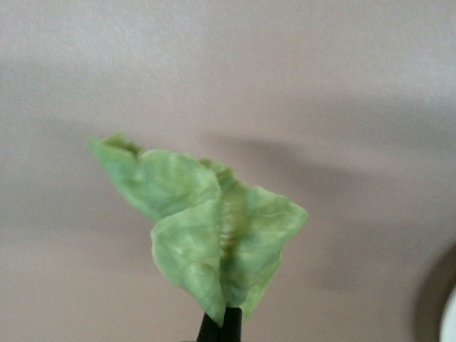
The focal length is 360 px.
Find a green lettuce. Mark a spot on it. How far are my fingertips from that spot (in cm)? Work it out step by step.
Where the fingertips would meet: pixel (222, 339), depth ≈ 16.4 cm
Green lettuce: pixel (220, 232), depth ≈ 15.0 cm
Forward = object depth − fingertip depth = 15.0 − 16.4 = -1.4 cm
Right of the fingertips ≈ 0.0 cm
Down from the fingertips ≈ -5.0 cm
Total distance = √(forward² + right² + down²) = √((-1.4)² + 0.0² + (-5.0)²) = 5.2 cm
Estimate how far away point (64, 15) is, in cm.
25.1
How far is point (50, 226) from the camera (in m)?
0.306
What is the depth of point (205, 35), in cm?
25.2
